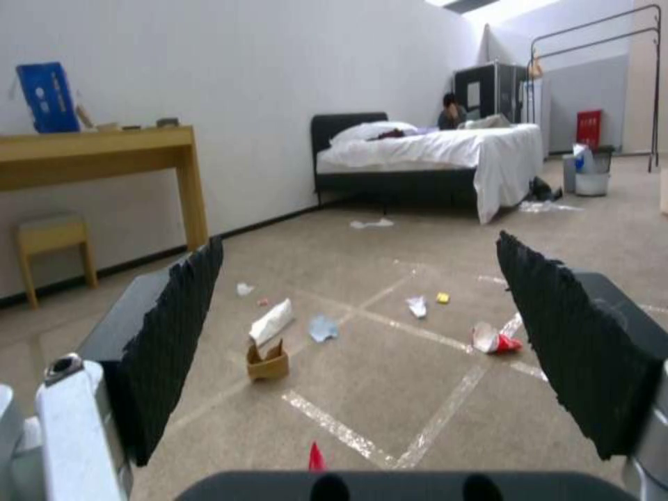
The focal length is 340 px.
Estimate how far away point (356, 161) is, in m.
3.427
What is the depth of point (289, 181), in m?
3.627
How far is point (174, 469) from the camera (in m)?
0.861
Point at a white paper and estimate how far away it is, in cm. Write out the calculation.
Pixel: (263, 329)
Edges: (252, 338), (291, 308)
Apparent size = sqrt((291 - 252)**2 + (338 - 308)**2) = 49 px
Actual size ~ 21.7 cm
Distance from the camera = focal length * actual size / apparent size = 340 * 21.7 / 49 = 150.6 cm
